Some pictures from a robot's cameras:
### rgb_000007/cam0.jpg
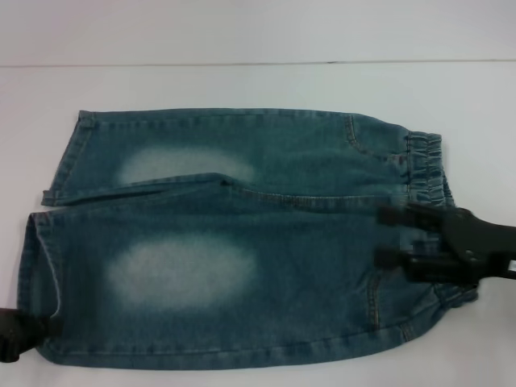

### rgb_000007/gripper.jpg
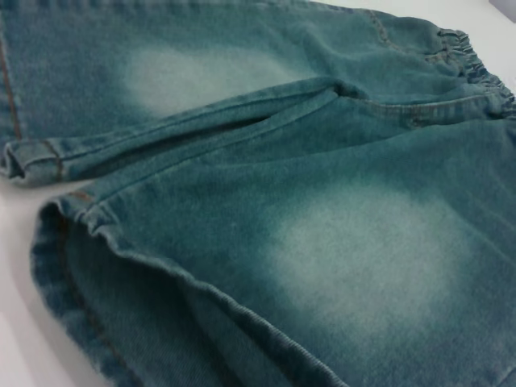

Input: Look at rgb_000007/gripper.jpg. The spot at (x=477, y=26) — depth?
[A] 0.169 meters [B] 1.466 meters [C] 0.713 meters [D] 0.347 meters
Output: [C] 0.713 meters
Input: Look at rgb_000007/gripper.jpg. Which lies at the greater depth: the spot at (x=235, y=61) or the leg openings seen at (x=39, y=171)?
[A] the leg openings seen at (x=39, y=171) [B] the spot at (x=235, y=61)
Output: [B] the spot at (x=235, y=61)
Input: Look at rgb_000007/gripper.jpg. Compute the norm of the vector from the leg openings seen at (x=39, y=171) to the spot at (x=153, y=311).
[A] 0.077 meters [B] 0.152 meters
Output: [A] 0.077 meters
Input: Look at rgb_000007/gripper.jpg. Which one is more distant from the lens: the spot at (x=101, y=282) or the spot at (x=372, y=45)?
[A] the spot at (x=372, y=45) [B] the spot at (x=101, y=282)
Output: [A] the spot at (x=372, y=45)
